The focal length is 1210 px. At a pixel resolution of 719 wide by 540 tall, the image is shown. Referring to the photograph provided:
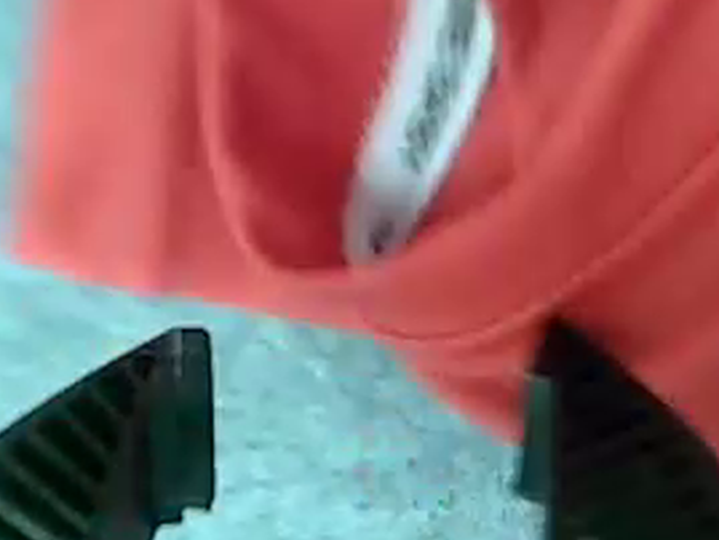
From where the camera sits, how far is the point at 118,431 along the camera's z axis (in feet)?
0.36

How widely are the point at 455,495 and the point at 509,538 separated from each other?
10 mm

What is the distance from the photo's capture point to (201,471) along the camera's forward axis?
0.12 m

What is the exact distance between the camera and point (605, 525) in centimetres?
9.9

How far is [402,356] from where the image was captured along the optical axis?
15.5 centimetres

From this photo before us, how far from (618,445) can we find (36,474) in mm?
50

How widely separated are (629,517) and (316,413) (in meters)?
0.06

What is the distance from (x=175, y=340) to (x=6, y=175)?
3.2 cm

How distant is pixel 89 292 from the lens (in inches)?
5.77

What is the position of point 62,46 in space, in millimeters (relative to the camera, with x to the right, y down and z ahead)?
(-32, -24, 127)

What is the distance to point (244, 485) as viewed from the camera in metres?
0.16

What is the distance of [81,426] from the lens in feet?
0.36

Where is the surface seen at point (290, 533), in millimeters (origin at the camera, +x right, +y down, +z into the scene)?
(-10, 35, 168)

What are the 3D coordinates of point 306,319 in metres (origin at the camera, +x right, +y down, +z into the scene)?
(-0.006, 0.006, 0.140)

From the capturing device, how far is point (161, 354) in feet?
0.40

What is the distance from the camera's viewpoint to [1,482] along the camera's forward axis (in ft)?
0.33
